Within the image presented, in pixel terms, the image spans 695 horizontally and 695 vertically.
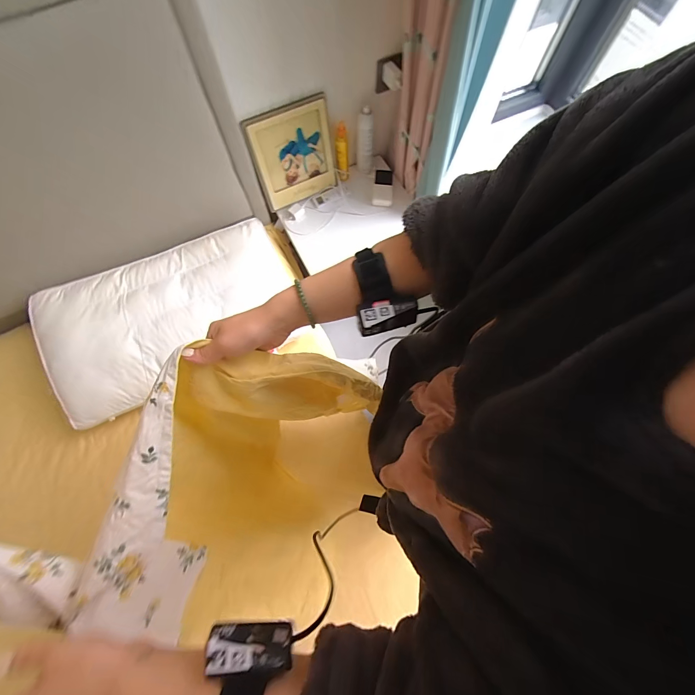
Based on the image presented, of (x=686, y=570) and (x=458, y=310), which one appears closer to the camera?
(x=686, y=570)

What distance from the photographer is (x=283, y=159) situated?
1032mm

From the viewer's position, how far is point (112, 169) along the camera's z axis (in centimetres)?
106.3

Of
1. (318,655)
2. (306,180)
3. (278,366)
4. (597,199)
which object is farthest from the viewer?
(306,180)

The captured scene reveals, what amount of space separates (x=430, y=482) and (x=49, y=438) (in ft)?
3.47

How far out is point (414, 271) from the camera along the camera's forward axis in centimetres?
35.9

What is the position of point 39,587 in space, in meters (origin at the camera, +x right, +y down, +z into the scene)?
(-0.339, 0.264, 0.373)

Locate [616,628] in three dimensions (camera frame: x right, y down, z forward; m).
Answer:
(0.116, 0.121, 0.146)

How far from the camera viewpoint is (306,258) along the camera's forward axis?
1147 millimetres

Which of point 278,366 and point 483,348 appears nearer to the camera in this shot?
point 483,348

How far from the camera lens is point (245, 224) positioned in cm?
103.9

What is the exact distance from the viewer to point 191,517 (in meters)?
0.53

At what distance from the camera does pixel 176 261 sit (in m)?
0.98

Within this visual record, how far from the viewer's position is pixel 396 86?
96.9 cm

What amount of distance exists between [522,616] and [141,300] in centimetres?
103.8

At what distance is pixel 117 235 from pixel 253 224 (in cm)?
61.0

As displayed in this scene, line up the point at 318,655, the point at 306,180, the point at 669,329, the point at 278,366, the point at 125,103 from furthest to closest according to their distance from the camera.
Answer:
the point at 306,180
the point at 125,103
the point at 278,366
the point at 318,655
the point at 669,329

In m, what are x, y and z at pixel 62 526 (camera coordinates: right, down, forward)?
(-0.740, 0.465, 0.878)

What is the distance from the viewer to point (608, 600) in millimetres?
151

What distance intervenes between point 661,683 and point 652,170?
0.773 feet

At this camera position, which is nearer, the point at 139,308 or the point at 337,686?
the point at 337,686

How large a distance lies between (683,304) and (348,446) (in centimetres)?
87.6

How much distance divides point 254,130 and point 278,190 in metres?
0.20
